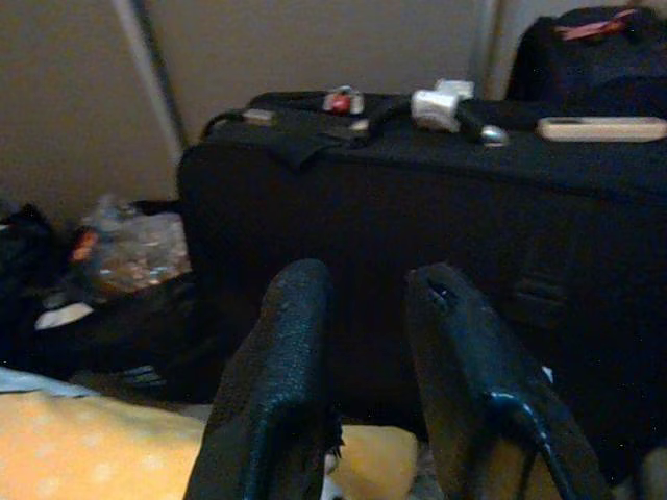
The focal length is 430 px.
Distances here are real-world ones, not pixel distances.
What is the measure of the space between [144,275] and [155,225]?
121 mm

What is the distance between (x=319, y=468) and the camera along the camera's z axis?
7.0cm

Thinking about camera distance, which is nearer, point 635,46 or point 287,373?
point 287,373

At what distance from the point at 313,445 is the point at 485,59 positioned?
0.78 meters

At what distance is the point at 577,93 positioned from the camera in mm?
601

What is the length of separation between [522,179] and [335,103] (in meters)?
0.31

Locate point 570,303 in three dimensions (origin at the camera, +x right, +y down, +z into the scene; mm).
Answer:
(271, 61, 491)

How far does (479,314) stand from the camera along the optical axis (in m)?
0.07

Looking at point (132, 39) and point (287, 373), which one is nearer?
point (287, 373)

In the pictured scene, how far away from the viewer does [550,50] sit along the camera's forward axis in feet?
2.33

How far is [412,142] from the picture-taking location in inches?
20.63

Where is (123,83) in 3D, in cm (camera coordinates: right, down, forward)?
(-42.3, -33.1, 83.9)

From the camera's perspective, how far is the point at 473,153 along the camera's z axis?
1.606ft

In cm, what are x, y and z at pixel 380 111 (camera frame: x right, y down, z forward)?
(5.8, -18.3, 56.1)

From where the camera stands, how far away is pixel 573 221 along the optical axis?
0.45 metres

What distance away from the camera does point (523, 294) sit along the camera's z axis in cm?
49.7

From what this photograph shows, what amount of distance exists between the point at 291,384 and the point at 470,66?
0.78 metres

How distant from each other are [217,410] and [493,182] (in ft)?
1.47

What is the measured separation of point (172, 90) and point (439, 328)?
0.93 metres

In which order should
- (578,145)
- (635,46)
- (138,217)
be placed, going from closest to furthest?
1. (578,145)
2. (635,46)
3. (138,217)

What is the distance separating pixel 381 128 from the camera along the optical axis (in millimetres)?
565

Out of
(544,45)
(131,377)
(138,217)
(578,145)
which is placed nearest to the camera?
(578,145)
